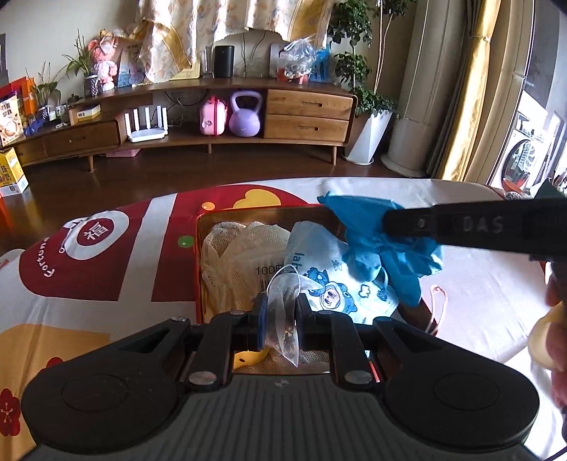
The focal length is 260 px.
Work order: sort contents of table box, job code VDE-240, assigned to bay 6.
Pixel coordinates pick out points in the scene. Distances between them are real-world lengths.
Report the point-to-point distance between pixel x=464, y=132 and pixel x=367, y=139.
approx. 0.637 meters
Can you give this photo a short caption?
A black gripper reaches over a box of crumpled items on a patterned tablecloth in a living room.
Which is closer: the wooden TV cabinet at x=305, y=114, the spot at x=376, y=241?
the spot at x=376, y=241
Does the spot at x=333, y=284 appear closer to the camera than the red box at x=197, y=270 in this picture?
yes
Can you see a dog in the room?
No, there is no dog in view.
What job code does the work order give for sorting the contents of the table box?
The job code is VDE-240.
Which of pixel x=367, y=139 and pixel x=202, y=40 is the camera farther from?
pixel x=367, y=139
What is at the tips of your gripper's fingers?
Crumpled clear plastic
